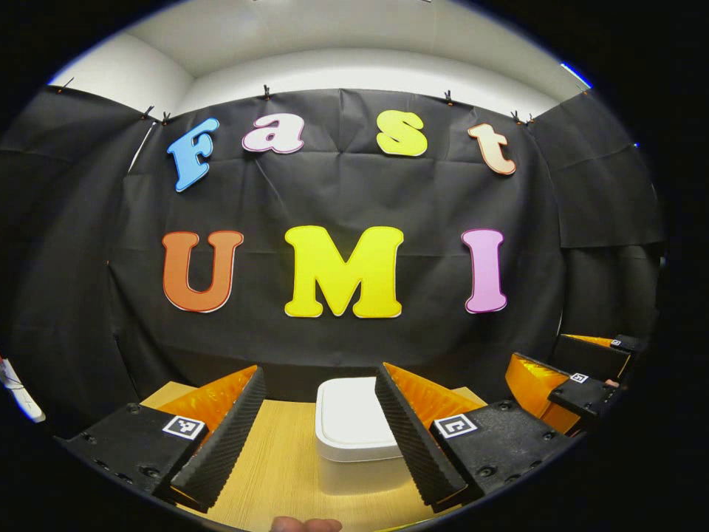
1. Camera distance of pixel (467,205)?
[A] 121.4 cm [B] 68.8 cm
B
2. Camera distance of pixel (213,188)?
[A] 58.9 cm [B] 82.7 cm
A
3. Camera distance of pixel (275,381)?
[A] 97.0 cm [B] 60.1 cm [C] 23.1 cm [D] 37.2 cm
B
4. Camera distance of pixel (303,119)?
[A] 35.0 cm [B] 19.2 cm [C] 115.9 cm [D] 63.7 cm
D
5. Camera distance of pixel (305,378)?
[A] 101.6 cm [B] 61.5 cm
B
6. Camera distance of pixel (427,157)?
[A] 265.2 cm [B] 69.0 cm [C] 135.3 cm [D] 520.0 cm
B
